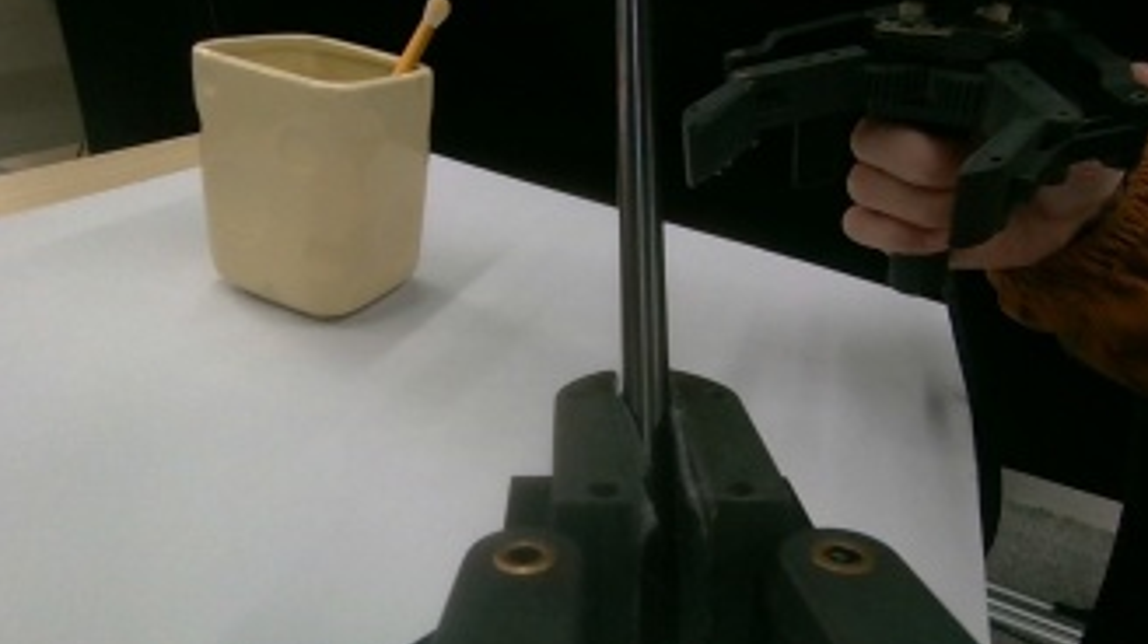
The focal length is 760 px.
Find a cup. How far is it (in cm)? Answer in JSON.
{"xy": [313, 166], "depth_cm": 31.3}
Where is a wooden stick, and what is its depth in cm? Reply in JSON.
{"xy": [421, 33], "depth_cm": 34.7}
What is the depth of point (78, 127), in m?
1.512
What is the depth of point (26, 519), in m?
0.230
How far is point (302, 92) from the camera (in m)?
0.299
